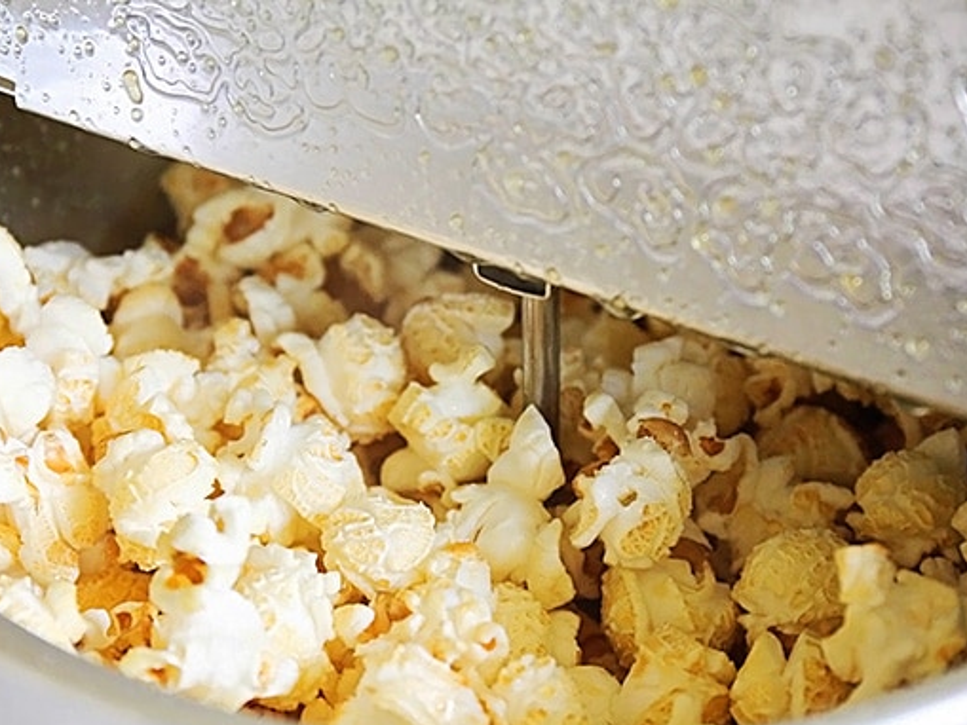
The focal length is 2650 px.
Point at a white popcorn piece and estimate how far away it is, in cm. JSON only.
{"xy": [517, 513], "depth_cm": 45.1}
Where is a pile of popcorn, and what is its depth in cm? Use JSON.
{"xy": [437, 500], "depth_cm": 46.7}
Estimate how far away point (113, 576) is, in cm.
44.5
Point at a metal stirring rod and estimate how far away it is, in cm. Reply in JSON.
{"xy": [534, 336], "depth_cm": 46.4}
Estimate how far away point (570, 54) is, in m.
0.413
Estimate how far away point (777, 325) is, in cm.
40.8
